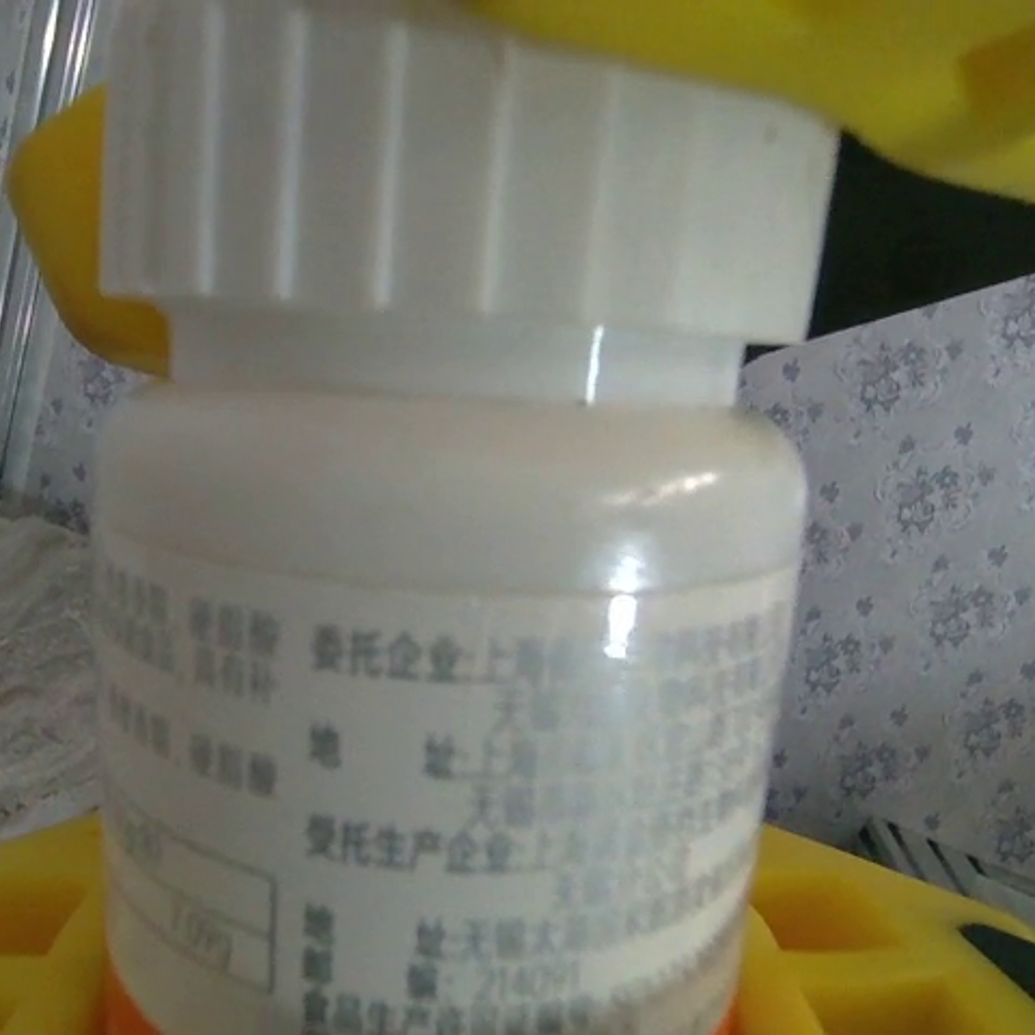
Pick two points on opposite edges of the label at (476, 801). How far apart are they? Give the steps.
Physical span ≈ 4.4 cm
Edges: (106, 784), (761, 815)
Apparent span = sqrt((761 - 106)^2 + (815 - 784)^2) = 656 px
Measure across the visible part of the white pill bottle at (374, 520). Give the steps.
Physical span ≈ 4.5 cm
Edges: (95, 513), (800, 531)
Apparent span = sqrt((800 - 95)^2 + (531 - 513)^2) = 705 px
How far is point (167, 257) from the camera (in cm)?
4.9
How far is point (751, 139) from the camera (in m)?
0.045
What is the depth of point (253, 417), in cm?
4.8
